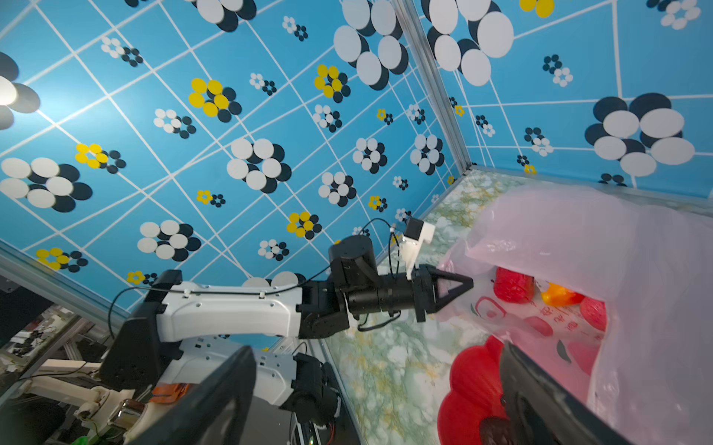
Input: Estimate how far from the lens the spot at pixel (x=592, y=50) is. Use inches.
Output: I'd estimate 18.1 inches.
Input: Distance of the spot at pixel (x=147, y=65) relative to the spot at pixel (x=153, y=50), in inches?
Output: approx 1.2 inches
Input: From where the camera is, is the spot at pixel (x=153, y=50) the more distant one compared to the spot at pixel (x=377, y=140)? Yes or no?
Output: No
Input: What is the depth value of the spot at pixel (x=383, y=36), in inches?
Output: Roughly 27.3 inches.
